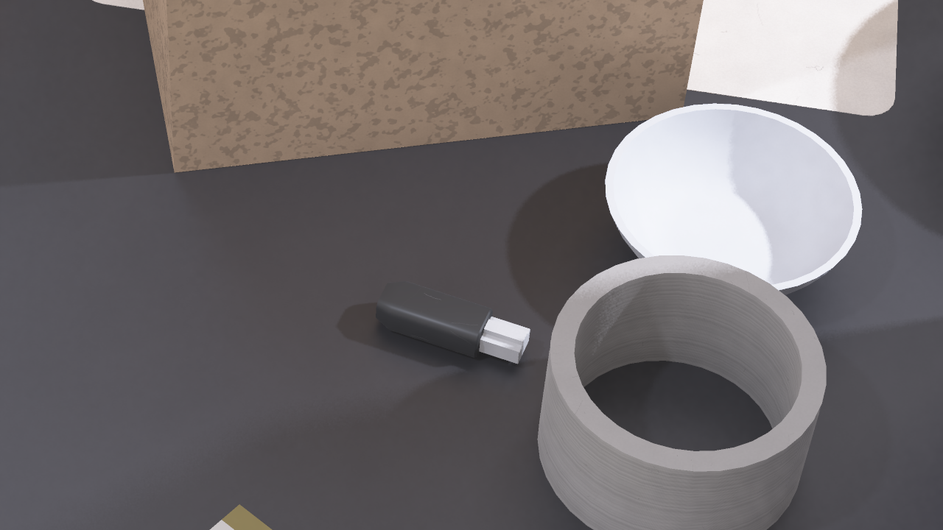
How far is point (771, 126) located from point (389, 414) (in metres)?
0.190

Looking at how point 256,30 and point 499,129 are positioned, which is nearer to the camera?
point 256,30

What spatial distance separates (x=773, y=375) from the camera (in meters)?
0.800

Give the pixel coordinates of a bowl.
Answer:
(734, 193)

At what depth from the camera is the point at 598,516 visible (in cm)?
77.1

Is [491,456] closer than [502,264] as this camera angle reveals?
Yes

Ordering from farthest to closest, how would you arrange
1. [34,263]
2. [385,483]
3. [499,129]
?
[499,129], [34,263], [385,483]

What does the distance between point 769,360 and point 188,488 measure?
204mm

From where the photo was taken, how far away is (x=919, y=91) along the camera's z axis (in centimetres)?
93.0

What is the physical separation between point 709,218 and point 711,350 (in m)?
0.071

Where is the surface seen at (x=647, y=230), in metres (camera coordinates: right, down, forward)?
(0.066, -0.013, 0.861)

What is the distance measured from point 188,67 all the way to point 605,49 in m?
0.158

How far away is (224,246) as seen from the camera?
2.792 feet

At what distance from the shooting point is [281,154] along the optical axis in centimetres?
87.9

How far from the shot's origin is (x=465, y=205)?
2.863 ft

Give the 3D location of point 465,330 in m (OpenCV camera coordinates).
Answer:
(-0.002, 0.023, 0.815)

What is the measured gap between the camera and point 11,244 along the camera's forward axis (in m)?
0.845

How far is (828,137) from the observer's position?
90.9cm
